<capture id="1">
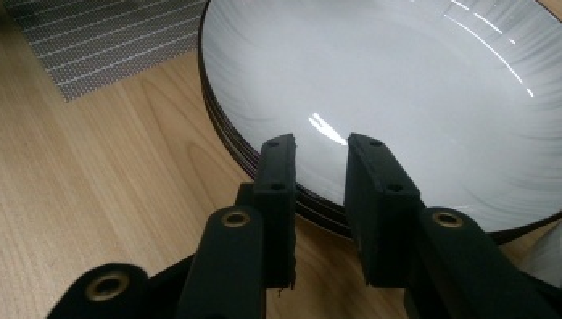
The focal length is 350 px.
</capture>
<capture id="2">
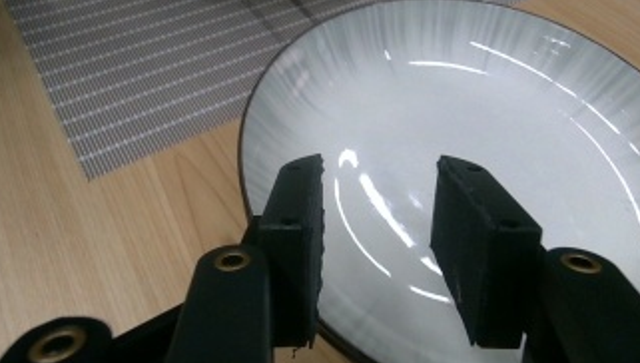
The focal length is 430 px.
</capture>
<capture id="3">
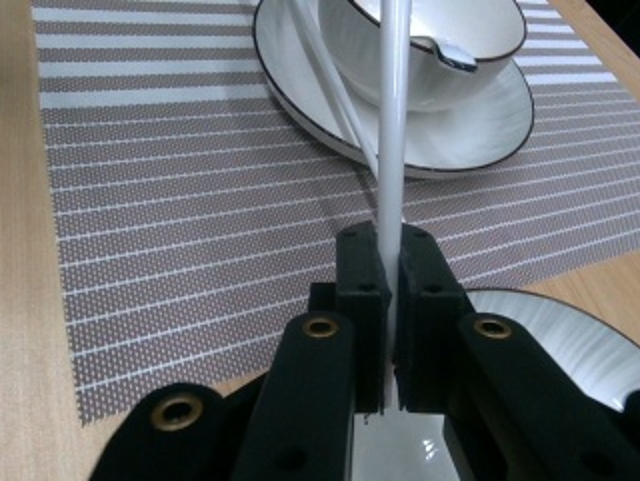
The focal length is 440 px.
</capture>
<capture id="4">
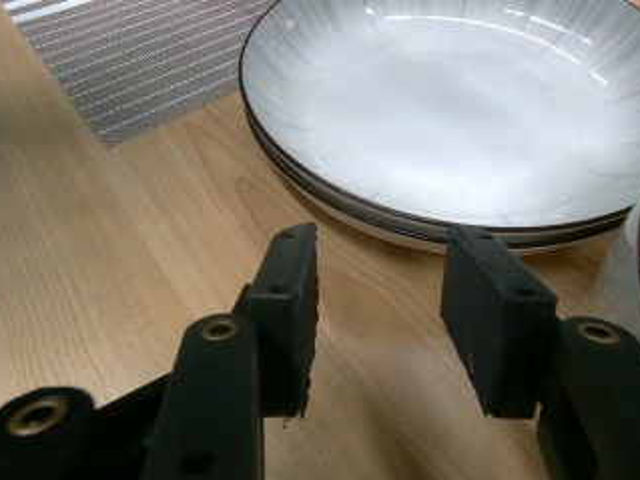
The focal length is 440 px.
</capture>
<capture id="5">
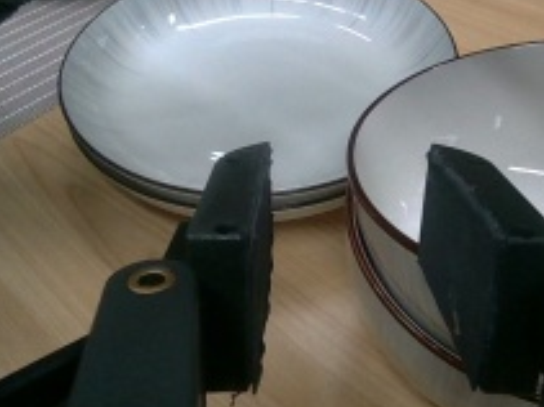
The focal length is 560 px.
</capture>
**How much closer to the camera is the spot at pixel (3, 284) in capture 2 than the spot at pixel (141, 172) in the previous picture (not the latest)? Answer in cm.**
3.7 cm

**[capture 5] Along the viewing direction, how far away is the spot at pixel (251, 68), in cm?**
about 29.3 cm

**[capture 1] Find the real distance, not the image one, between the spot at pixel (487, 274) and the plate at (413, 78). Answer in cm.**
about 16.1 cm

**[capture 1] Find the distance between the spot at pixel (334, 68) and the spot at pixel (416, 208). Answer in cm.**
about 13.3 cm

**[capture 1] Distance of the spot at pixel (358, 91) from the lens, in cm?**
about 18.9 cm

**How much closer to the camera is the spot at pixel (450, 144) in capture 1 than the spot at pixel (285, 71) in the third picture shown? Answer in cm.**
7.3 cm

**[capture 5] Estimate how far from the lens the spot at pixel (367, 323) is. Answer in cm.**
about 20.5 cm

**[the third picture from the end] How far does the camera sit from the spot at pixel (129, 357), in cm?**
about 16.7 cm

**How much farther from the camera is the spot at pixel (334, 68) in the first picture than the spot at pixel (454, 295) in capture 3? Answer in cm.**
12.0 cm

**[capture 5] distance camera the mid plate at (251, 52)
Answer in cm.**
about 30.1 cm

